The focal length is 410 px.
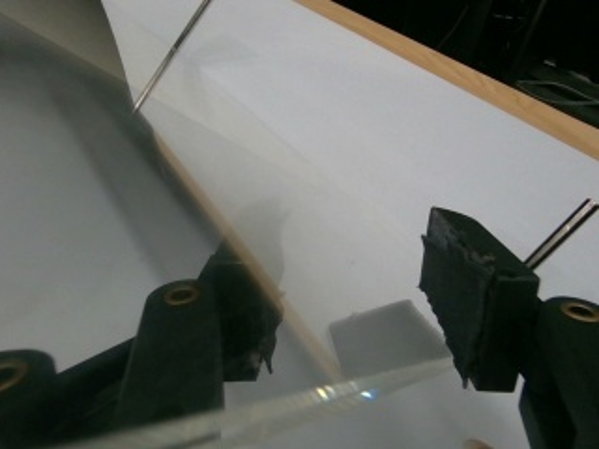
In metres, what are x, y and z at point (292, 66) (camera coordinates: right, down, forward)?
(-0.005, -0.138, 0.354)

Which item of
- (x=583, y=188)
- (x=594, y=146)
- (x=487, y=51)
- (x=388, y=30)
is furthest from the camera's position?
(x=487, y=51)

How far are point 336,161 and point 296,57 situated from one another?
0.519 ft

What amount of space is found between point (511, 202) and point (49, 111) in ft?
1.017

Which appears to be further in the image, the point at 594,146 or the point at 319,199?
the point at 594,146

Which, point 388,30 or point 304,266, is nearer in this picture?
point 304,266

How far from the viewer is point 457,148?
28.0 cm

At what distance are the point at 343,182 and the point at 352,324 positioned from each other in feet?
0.320

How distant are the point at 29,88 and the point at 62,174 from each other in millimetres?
113

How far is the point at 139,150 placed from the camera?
0.256m

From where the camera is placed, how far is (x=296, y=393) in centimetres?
15.3

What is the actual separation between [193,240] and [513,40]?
1669 millimetres

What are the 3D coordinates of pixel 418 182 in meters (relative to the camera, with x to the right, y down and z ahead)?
(0.074, -0.026, 0.252)

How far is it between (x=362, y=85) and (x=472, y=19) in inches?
49.92

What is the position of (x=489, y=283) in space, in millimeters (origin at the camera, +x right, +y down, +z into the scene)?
(35, 11, 74)

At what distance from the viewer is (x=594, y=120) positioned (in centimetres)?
155.7

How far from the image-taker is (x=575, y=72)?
69.01 inches

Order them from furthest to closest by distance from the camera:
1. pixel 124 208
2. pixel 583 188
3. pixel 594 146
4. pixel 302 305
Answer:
pixel 594 146 > pixel 583 188 > pixel 124 208 > pixel 302 305

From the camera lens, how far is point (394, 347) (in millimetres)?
173

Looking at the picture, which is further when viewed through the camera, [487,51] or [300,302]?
[487,51]

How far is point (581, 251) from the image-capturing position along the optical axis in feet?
0.717

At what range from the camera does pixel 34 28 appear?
0.354 meters

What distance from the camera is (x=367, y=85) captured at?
339 millimetres
